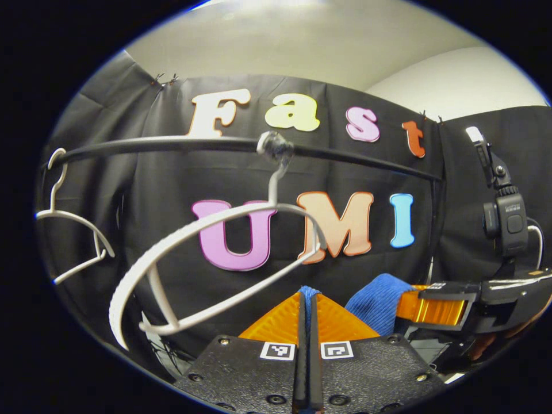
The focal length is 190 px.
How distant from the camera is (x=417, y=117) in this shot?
818 mm

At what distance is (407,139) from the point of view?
31.21 inches

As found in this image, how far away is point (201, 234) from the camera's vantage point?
624mm

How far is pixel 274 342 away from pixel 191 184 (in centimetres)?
69.9

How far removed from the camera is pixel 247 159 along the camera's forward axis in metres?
0.704

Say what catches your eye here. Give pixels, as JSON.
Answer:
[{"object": "white plastic hanger", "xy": [215, 264]}, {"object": "black rail", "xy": [181, 144]}]

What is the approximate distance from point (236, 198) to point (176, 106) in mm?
669

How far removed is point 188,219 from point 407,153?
1.123 meters

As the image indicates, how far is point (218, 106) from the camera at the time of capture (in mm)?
731

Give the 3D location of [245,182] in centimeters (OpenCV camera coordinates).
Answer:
(-11.7, -10.5, 69.0)

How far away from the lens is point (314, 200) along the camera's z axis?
686 mm

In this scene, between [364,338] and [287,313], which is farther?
[287,313]

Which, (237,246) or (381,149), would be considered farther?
(381,149)

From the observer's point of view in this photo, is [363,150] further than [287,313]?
Yes

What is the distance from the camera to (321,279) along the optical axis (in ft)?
2.160

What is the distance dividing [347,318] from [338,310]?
0.013 metres

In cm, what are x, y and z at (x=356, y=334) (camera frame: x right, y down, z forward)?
(3.9, 7.8, 6.9)

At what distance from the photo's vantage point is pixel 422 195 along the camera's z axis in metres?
0.683
